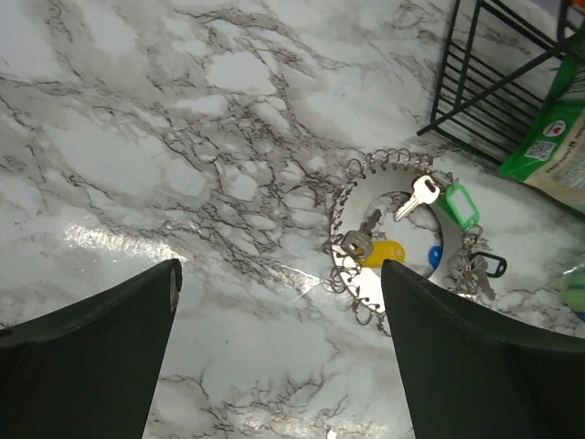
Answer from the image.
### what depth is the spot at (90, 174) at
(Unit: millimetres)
roughly 252 millimetres

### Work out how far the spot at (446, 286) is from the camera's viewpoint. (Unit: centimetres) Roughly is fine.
roughly 33 centimetres

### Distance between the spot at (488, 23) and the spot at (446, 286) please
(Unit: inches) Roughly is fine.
roughly 12 inches

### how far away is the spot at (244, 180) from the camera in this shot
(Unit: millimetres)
roughly 288 millimetres

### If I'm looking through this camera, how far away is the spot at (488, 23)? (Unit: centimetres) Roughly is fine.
roughly 41 centimetres

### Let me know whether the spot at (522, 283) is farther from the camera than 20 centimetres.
yes

